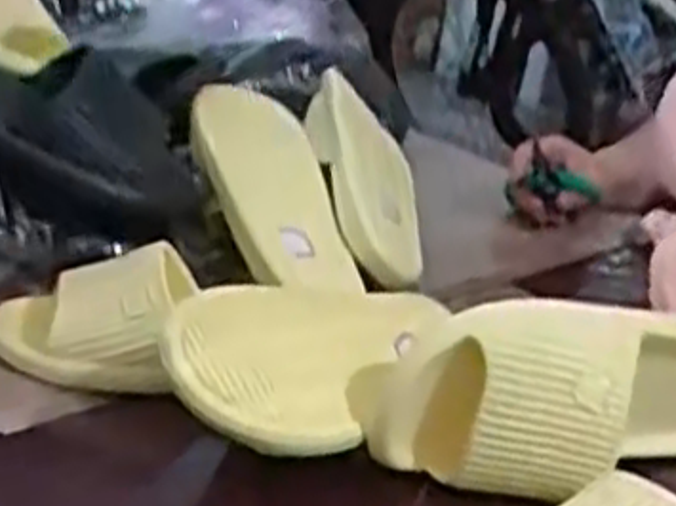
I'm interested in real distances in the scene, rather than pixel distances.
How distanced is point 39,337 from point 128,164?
0.536 feet

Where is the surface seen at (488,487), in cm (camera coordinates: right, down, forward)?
(8.4, 13.3, 70.3)

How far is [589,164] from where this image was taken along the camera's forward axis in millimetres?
1154

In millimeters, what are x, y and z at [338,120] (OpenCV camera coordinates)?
(-1, -114, 1078)

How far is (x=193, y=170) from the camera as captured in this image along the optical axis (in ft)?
2.999

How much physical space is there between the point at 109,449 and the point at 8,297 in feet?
0.543

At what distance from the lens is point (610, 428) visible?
0.703m

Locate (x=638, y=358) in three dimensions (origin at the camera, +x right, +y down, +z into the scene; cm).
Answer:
(16.9, 6.1, 72.2)

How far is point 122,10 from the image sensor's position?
1.607 m

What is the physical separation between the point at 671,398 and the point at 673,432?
2.4 centimetres

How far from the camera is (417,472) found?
71.1cm

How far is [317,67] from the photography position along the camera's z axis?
1.225 m

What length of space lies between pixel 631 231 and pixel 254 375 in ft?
1.872

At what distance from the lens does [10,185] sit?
0.849 metres

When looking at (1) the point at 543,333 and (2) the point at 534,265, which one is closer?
(1) the point at 543,333

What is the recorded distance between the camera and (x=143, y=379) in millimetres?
761

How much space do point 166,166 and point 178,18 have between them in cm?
84.1

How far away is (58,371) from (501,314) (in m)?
0.280

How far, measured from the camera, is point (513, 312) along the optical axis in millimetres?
693
